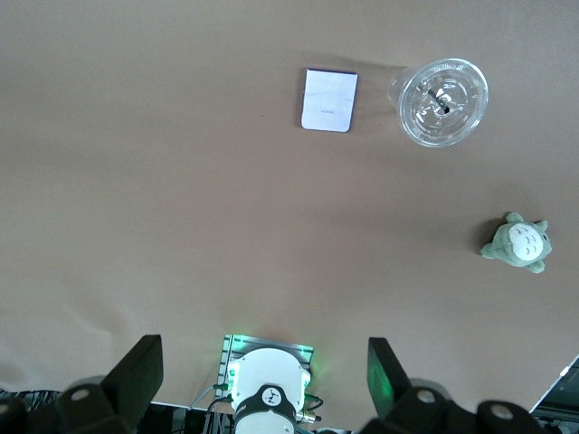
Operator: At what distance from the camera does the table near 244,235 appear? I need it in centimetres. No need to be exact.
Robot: 64
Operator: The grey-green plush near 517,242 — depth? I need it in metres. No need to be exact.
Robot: 0.57
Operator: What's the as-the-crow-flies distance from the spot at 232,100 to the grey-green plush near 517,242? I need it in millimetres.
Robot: 514
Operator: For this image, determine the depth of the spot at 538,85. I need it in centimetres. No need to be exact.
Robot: 52
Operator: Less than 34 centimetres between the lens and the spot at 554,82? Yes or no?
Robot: no
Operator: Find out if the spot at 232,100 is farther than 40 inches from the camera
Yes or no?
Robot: no
